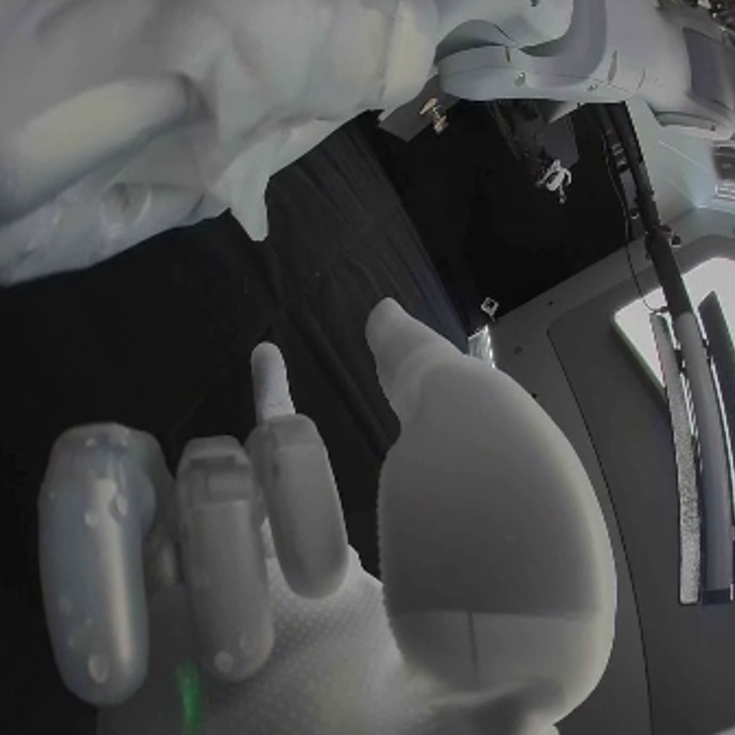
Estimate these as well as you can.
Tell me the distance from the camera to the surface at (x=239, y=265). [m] 0.682
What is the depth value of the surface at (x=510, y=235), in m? 2.488
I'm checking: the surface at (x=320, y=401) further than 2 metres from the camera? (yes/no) No
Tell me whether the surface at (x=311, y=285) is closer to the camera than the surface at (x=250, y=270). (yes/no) No
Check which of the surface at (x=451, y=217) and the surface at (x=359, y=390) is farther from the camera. surface at (x=451, y=217)
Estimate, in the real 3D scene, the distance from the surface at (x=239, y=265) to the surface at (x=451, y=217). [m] 2.365
